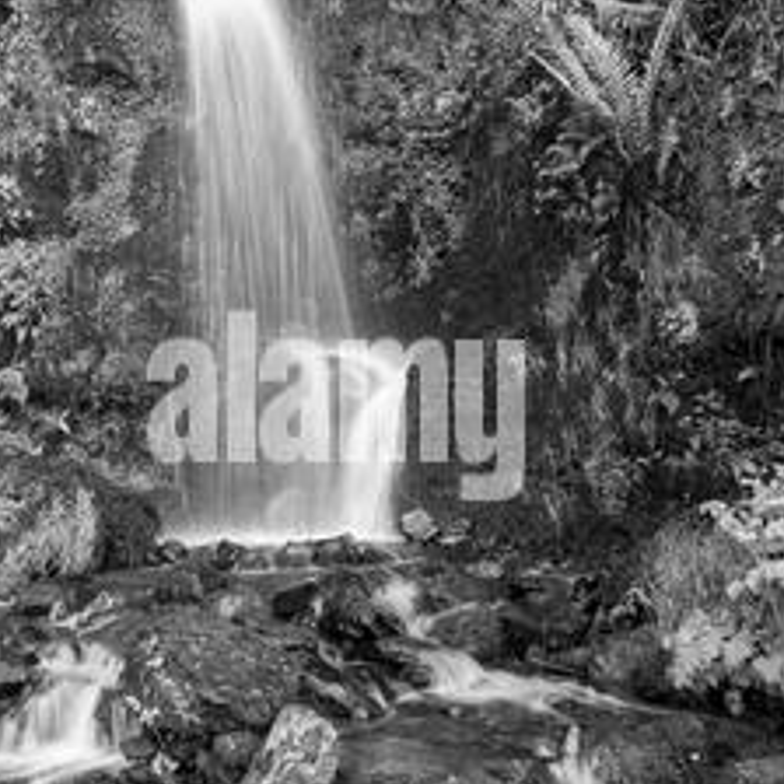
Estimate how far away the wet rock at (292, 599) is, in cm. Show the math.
Edges: (271, 599), (316, 599)
True size ≈ 23.7 cm
Size in pixels = 316 − 271 = 45 px
Focal length ≈ 1110 px
Depth = focal length × true size / size in pixels = 1110 × 23.7 / 45 = 584.6 cm
